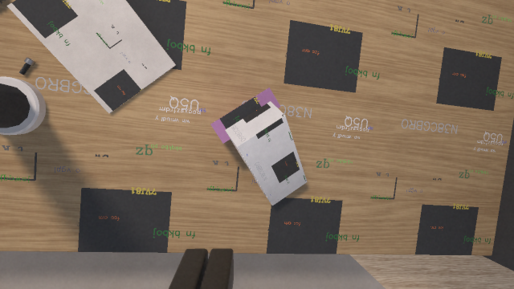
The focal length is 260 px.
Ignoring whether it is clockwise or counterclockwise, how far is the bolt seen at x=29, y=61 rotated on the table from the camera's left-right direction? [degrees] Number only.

56

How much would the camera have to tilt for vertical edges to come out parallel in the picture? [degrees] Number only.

79

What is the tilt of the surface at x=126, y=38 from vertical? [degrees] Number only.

79

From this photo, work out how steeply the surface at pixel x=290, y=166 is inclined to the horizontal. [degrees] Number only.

38

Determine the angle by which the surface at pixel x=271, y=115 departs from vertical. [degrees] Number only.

38

